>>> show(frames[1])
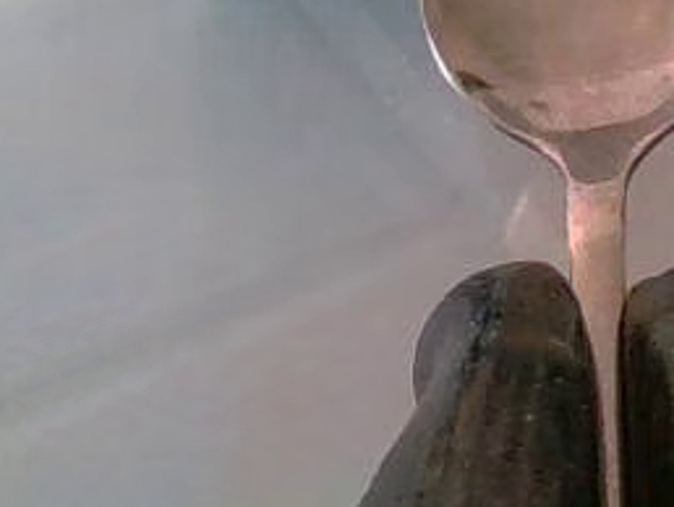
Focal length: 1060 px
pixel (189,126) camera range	8.4 inches
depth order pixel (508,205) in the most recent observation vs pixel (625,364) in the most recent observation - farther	Pixel (508,205) in the most recent observation
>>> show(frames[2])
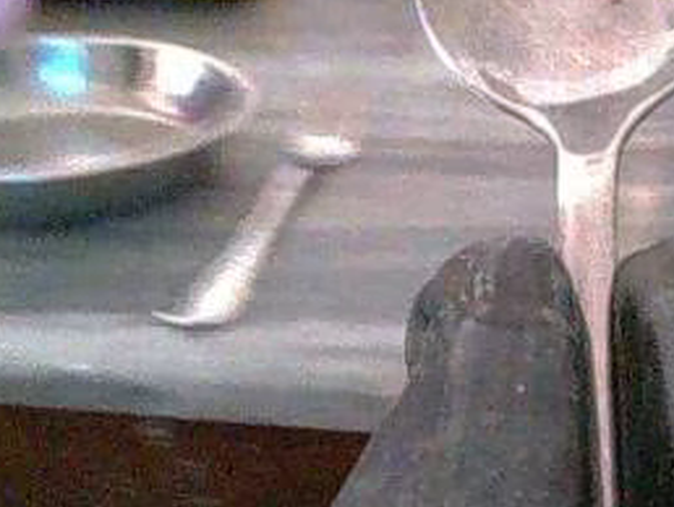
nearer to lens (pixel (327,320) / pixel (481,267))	Pixel (481,267)
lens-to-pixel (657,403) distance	2.7 inches
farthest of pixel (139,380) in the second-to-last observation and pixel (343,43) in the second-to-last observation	Pixel (343,43) in the second-to-last observation
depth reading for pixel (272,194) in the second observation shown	16.3 inches
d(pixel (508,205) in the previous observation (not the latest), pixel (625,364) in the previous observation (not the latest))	4.3 inches
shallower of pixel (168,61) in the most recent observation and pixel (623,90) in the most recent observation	Pixel (623,90) in the most recent observation
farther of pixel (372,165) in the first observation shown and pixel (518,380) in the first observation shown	Pixel (372,165) in the first observation shown
